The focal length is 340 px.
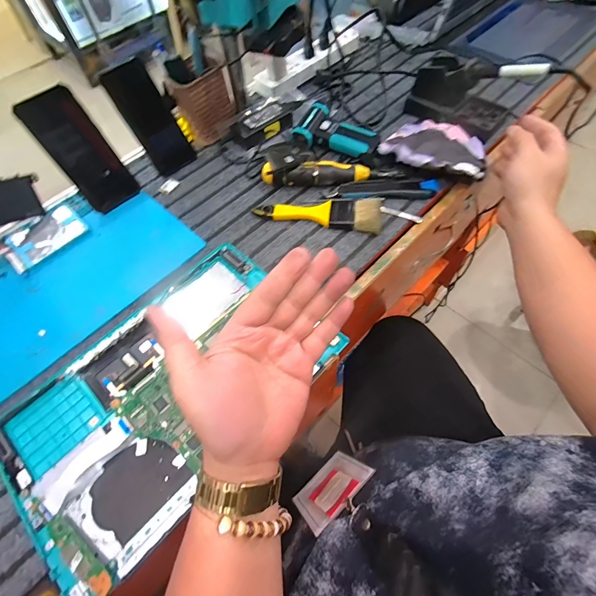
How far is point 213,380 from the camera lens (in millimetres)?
230

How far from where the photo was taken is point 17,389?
40.0cm

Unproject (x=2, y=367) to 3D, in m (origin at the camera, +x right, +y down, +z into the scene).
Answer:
(-0.359, 0.085, 0.409)

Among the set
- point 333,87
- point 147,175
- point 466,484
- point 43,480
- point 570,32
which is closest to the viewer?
point 466,484

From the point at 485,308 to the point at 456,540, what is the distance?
4.061 feet

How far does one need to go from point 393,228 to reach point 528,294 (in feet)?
0.631

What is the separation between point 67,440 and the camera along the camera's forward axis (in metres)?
0.371

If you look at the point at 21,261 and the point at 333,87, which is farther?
the point at 333,87

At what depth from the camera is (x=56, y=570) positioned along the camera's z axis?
31.4 cm

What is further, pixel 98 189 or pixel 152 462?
pixel 98 189

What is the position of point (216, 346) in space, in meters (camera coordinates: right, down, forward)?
(-0.060, 0.036, 0.251)

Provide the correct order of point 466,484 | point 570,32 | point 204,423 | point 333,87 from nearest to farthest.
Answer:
point 204,423 → point 466,484 → point 333,87 → point 570,32

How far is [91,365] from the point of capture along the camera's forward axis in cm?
41.0

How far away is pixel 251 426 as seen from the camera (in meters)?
0.229

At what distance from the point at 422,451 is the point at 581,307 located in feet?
0.768

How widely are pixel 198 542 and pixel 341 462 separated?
0.272 meters

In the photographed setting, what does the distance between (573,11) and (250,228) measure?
38.51 inches

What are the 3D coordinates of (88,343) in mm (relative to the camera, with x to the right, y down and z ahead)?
(-268, 59, 431)

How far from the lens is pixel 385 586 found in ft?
0.911

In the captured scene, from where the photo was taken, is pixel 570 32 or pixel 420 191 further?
pixel 570 32

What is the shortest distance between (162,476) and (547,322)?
0.461 metres

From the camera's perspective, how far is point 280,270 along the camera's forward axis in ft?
0.834

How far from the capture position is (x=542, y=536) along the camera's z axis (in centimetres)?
21.9
